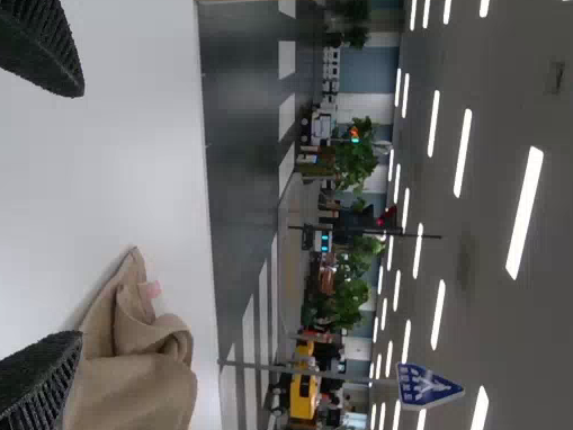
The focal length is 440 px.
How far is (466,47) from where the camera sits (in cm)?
661.3

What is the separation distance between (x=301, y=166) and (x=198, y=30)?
241.80 inches

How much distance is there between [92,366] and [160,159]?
0.827 feet

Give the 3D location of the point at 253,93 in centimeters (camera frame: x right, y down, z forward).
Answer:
(-36.9, -135.5, 492.6)

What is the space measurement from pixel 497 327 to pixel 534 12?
3.167 metres

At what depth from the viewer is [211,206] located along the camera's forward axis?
3.569 metres

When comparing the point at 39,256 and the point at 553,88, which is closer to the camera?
the point at 39,256

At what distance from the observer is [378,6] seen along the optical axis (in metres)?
12.385

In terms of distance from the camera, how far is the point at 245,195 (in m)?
4.821

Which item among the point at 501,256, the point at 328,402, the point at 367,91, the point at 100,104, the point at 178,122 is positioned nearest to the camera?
the point at 100,104

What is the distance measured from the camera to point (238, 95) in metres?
4.240

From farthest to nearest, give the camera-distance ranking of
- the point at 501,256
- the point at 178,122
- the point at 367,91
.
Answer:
the point at 367,91 → the point at 501,256 → the point at 178,122

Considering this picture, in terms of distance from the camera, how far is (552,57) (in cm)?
385.8

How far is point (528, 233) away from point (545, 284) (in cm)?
56.6

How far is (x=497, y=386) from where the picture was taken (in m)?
4.720

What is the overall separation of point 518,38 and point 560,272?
252.6 cm

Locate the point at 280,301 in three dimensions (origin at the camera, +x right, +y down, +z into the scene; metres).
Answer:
(-0.105, 1.486, 7.655)

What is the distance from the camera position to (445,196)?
24.572ft

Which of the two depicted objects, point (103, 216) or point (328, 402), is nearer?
point (103, 216)

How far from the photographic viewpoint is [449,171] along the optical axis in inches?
284.97

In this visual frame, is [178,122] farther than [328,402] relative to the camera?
No

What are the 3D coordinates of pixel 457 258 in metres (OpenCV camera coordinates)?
(2.471, 0.628, 6.536)

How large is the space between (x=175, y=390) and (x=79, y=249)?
189mm
